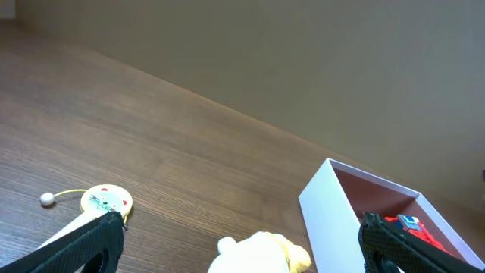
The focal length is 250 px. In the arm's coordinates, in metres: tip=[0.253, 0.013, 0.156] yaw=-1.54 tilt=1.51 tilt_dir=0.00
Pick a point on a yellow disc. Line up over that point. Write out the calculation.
Yellow disc: at (107, 198)
Spot straight below the gripper: below the image
Gap right in the image: about -0.091 m
Gap up in the image: about 0.131 m
Image right, in the arm's axes = (cos(yaw), sin(yaw)) = (cos(-1.54), sin(-1.54)) = (0.031, -1.000)
Image up, in the arm's axes = (-sin(yaw), cos(yaw)) = (1.000, 0.031)
Move = gap right * image right + gap up * image up = -0.091 * (0.031, -1.000) + 0.131 * (1.000, 0.031) = (0.128, 0.095) m
Target = tip + move = (0.253, 0.013) + (0.128, 0.095) = (0.381, 0.108) m
Distance to move = sqrt(0.128^2 + 0.095^2) = 0.159 m
Lined up already (within 0.02 m)? 0.159 >= 0.02, so no
